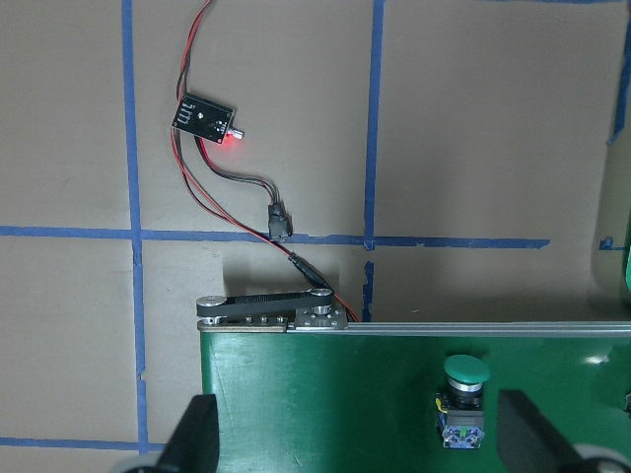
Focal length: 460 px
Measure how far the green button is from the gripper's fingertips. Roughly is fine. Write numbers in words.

twenty-eight centimetres

